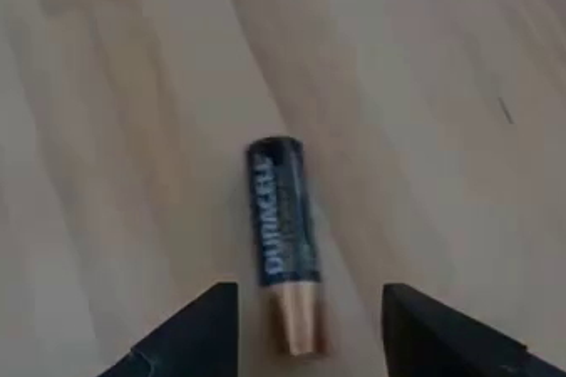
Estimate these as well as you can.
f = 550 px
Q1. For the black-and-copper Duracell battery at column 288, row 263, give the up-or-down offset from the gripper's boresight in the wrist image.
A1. 0.3 in up.

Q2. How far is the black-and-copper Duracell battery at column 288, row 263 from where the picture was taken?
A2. 4.4 in.

